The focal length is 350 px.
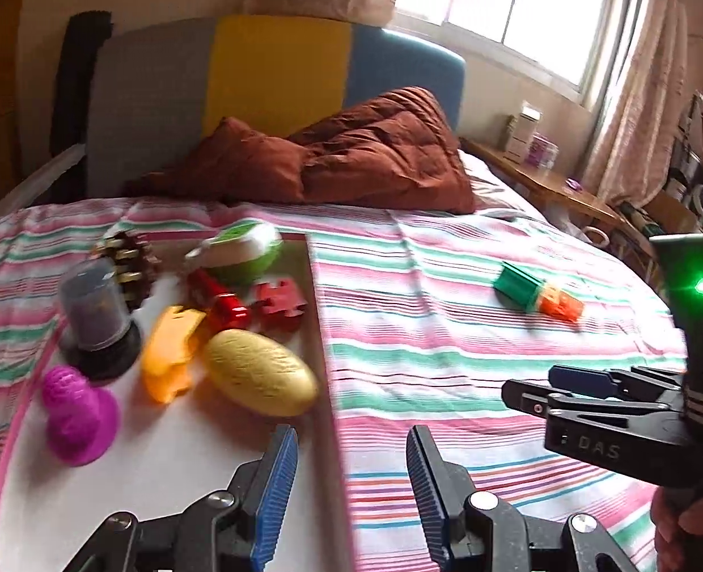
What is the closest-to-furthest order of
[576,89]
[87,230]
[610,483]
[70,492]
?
[70,492]
[610,483]
[87,230]
[576,89]

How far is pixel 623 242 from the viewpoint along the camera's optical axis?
1.431 meters

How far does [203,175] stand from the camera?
39.7 cm

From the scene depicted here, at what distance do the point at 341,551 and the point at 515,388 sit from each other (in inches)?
5.57

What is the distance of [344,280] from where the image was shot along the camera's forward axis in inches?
13.09

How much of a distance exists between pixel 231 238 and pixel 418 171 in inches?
14.61

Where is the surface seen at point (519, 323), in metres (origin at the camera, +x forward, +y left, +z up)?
(0.345, -0.181, -0.035)

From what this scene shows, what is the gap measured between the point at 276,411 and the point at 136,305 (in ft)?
0.473

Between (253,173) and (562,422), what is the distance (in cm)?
40.6

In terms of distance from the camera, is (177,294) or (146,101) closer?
(177,294)

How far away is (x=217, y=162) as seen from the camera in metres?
0.391

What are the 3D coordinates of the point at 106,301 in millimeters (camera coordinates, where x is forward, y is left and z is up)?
(175, 149, -3)

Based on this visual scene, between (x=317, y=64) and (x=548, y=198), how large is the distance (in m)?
0.764

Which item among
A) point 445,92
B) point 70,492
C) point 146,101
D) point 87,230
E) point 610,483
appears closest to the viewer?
point 70,492

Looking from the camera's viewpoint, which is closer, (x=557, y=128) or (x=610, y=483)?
(x=610, y=483)

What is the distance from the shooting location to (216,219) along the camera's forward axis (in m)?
0.397

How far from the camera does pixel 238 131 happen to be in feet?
1.271

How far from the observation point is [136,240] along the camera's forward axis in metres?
0.227

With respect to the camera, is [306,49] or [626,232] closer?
[306,49]

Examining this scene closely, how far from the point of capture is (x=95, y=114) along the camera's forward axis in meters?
0.718

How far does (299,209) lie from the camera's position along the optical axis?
440 mm

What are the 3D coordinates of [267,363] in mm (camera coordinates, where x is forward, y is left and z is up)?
(189, 47, -43)

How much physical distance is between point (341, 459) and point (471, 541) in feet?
0.320
